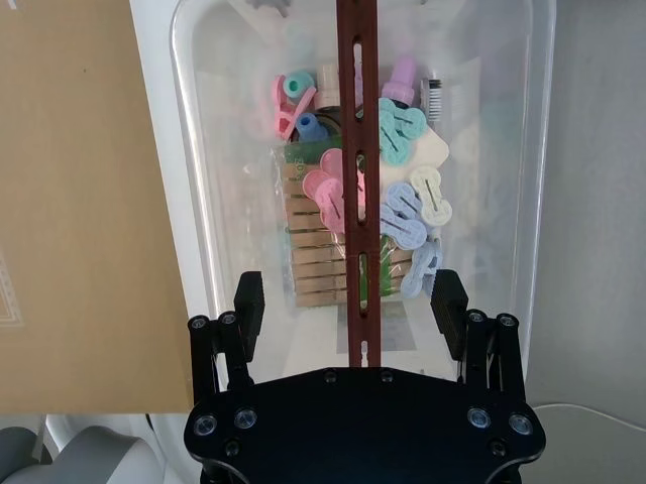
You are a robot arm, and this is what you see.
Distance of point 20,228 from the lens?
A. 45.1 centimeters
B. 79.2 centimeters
A.
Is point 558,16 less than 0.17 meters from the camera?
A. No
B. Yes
A.
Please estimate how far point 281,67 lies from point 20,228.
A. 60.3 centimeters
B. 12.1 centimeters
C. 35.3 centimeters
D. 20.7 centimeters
C.
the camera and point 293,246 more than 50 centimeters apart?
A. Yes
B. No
B.
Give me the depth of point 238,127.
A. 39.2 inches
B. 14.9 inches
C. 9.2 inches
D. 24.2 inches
B.
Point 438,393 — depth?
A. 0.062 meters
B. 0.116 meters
B.
